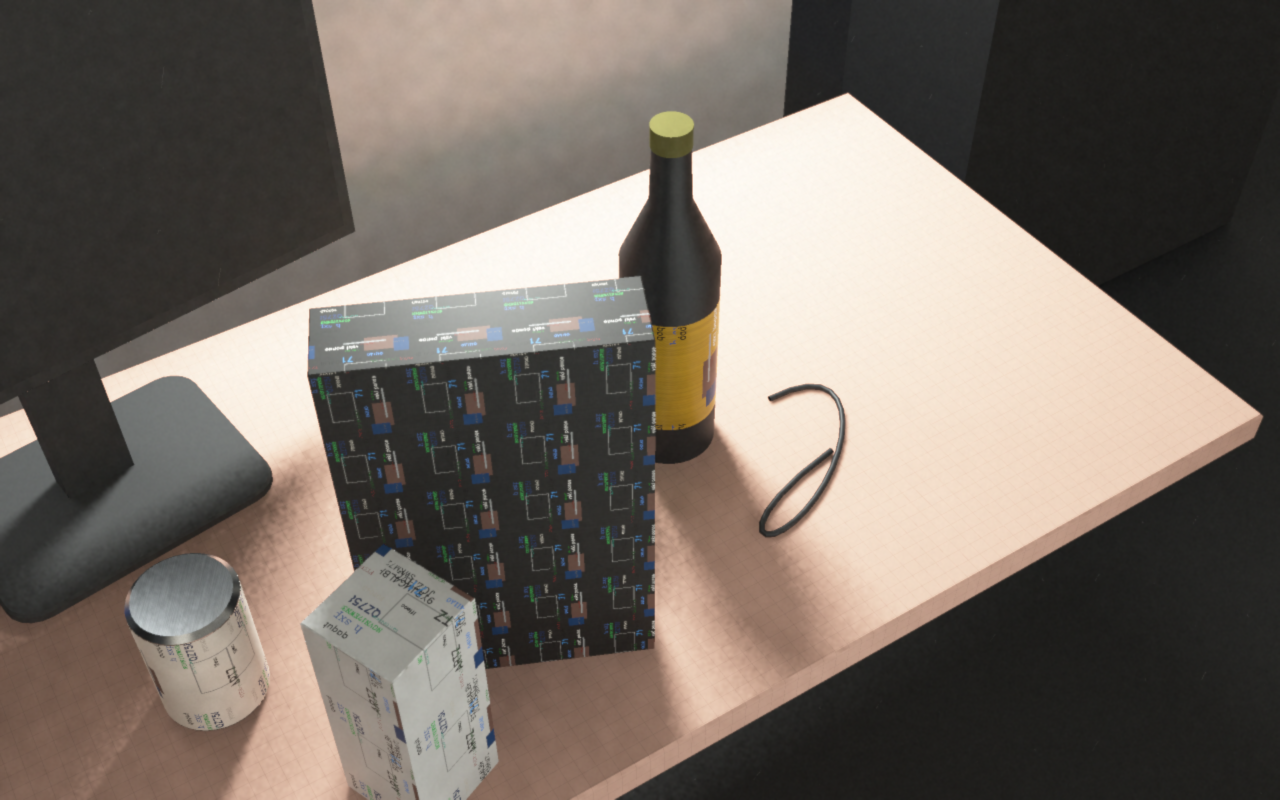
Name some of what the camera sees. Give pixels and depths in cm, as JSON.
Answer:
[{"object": "box", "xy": [503, 454], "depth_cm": 86.8}]

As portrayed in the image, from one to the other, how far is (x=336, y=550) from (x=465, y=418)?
1.012 feet

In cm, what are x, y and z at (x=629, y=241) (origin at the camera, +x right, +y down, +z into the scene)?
(-0.8, -11.4, 103.7)

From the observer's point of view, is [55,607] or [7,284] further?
[55,607]

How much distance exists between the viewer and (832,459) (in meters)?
1.158

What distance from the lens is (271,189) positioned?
1075mm

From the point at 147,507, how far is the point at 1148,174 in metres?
1.784

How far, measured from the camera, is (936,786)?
182.6 centimetres

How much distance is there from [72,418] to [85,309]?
103mm

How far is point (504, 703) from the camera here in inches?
39.58

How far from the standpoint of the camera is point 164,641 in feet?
2.998

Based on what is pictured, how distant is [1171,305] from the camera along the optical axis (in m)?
2.457

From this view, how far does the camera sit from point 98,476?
113.2 cm

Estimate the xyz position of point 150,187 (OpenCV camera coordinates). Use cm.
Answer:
(-34.1, -14.8, 100.4)

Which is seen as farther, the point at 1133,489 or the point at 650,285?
the point at 1133,489

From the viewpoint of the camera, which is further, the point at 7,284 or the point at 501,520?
the point at 7,284

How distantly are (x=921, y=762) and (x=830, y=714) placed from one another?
13.1cm

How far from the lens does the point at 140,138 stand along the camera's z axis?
3.207 ft
